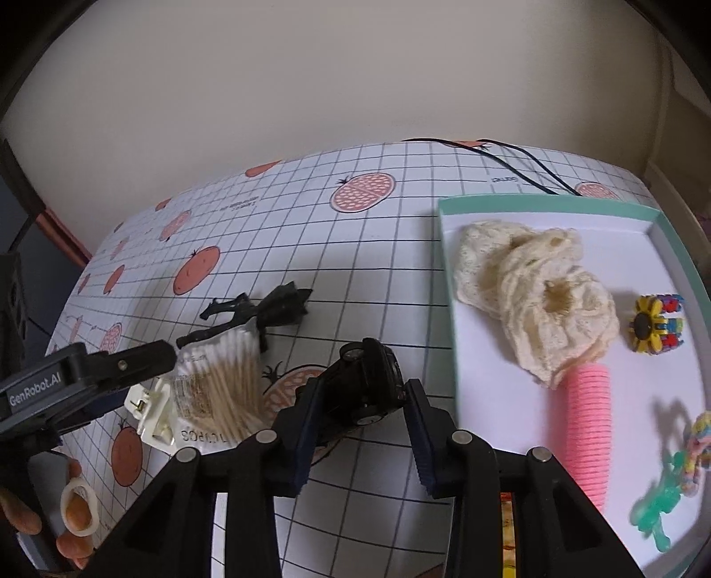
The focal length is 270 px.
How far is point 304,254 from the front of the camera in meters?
0.231

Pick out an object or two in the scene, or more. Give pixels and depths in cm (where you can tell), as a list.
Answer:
- cream lace scrunchie (538, 303)
- sunflower bracelet (655, 325)
- teal-rimmed tray (546, 202): 16.1 cm
- black toy car (364, 384): 10.5 cm
- pink coil hair tie (585, 426)

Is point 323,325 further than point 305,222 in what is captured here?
No

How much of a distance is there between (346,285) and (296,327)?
0.047 m

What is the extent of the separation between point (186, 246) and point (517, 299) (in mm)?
374

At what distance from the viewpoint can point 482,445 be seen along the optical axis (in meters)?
0.071

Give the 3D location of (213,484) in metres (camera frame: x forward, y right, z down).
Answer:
(0.062, -0.044, 0.051)

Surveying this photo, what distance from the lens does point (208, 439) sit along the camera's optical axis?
0.440 feet

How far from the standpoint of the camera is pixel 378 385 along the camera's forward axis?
0.102 meters

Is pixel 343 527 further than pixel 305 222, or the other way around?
pixel 305 222

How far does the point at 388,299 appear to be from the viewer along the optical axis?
185 mm

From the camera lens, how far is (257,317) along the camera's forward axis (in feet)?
0.570

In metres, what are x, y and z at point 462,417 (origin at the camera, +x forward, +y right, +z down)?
(0.130, 0.054, 0.055)

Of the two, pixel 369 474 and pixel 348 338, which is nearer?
pixel 369 474

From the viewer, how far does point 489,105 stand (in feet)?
0.887

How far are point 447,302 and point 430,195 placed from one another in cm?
12.0

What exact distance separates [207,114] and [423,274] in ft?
1.635

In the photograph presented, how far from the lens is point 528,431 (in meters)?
0.115
